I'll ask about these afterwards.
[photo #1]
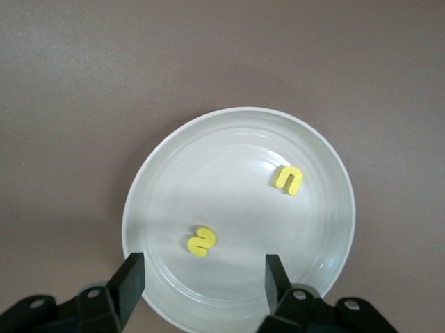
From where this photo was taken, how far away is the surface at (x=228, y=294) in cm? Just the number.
24.5

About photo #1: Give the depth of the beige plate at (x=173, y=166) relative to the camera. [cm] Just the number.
21.8

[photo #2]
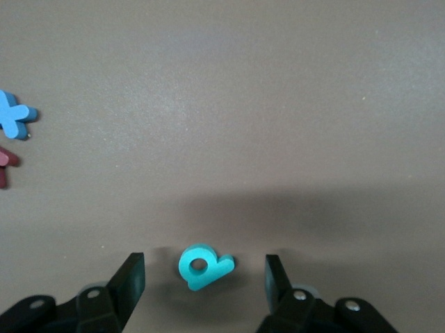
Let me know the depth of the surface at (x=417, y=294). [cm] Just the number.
17.0

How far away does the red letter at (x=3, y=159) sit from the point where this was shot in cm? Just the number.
16.8

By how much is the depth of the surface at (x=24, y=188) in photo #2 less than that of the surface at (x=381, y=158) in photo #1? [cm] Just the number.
9.5

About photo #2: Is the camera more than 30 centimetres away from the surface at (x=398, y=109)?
No

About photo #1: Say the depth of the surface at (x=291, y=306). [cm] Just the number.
10.3

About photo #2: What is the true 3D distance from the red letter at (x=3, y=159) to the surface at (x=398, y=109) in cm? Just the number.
25.0

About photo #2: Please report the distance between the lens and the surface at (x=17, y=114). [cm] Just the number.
16.6

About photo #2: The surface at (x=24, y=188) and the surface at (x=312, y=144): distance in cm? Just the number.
18.8

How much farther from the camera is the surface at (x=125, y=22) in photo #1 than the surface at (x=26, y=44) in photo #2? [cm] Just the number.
4.2

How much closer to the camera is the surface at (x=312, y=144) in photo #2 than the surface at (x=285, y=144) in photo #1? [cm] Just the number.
6.6

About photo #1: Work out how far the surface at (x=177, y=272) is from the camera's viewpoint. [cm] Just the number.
23.3

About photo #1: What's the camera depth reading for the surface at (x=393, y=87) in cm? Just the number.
26.4

